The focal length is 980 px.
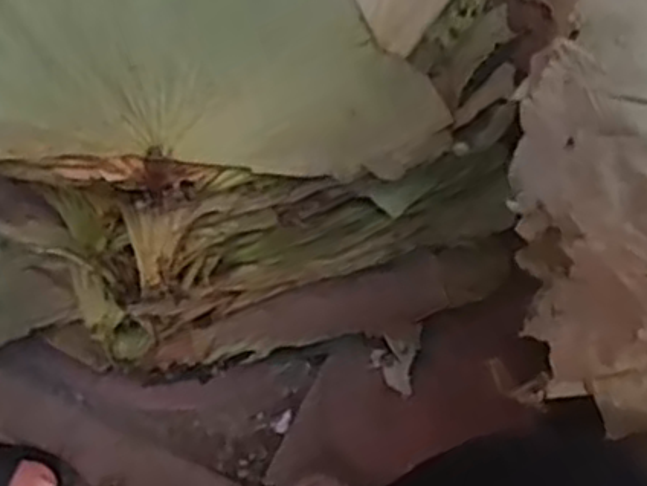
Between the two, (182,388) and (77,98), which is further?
(182,388)

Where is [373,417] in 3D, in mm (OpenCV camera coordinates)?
(40, 141, 784)

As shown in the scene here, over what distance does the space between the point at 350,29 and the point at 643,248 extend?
340mm

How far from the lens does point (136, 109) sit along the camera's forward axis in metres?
0.70

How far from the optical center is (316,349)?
2.613 ft

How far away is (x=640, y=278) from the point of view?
1.529 ft

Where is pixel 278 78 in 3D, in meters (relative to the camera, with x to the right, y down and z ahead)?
(-0.032, -0.117, 0.715)

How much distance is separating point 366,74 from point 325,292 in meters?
0.17

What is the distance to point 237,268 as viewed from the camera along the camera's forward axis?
713 mm

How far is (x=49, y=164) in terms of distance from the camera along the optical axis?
673mm

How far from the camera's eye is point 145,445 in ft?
2.58

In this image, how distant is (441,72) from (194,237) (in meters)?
0.22

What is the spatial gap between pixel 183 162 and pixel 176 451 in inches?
10.02

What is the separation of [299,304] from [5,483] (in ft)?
0.84

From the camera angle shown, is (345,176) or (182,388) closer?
(345,176)

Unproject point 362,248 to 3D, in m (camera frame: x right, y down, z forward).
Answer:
(0.030, 0.005, 0.749)

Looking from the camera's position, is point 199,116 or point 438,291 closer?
point 199,116

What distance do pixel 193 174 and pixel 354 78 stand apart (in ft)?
0.46

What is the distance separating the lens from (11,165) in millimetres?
679

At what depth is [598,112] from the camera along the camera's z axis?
19.54 inches

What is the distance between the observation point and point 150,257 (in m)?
0.66
